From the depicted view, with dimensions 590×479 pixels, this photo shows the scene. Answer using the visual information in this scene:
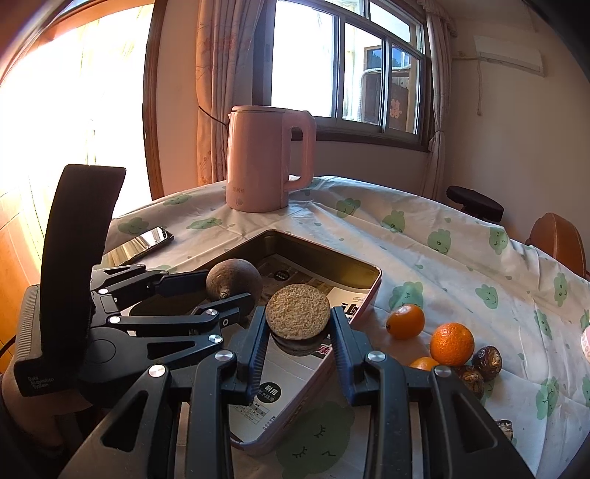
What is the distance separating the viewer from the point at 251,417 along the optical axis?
0.426ft

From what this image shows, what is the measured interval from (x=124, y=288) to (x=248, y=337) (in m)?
0.112

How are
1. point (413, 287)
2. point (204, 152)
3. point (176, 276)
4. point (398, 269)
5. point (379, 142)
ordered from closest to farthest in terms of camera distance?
point (176, 276) → point (413, 287) → point (398, 269) → point (204, 152) → point (379, 142)

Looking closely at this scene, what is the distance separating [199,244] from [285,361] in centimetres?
24.0

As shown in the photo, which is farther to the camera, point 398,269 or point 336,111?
point 336,111

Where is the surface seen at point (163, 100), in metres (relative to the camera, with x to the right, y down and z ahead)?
(-0.609, -0.695, 0.714)

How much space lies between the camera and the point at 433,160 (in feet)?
5.949

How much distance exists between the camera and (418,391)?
6.1 cm

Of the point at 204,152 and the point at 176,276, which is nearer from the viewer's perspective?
the point at 176,276

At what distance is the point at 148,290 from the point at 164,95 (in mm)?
1047

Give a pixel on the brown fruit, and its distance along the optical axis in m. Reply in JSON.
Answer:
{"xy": [234, 280], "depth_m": 0.173}

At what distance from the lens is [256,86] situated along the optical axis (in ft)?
2.991

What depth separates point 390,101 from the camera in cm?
142.8

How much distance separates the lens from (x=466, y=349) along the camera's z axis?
14.4 centimetres

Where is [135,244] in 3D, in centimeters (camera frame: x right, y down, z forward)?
(-27.5, -1.5, 31.4)

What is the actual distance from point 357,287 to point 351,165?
1.431 m

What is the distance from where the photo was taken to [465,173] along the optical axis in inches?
70.58

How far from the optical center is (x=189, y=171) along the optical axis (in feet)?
3.133
